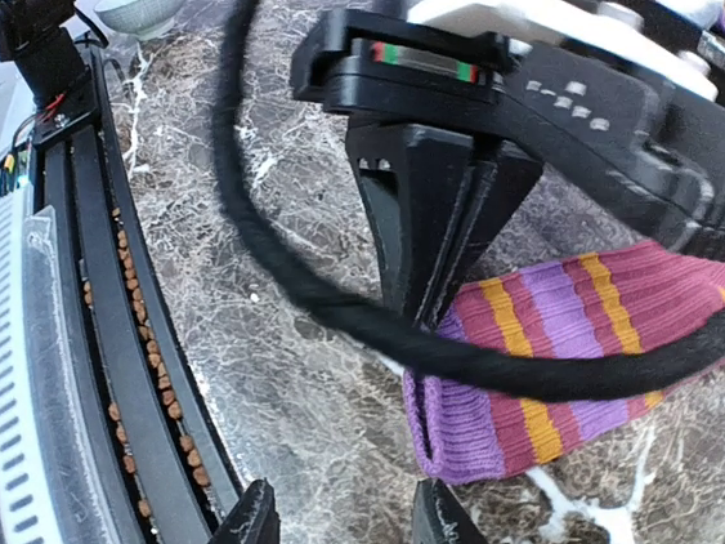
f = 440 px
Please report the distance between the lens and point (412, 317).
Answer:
15.1 centimeters.
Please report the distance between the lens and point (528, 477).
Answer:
14.5 centimeters.
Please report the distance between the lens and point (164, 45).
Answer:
38.9 centimeters.
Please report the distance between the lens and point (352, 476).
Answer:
15.3 centimeters.
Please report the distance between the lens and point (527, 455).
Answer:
14.5 centimeters.
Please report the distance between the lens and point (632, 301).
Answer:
17.1 centimeters.
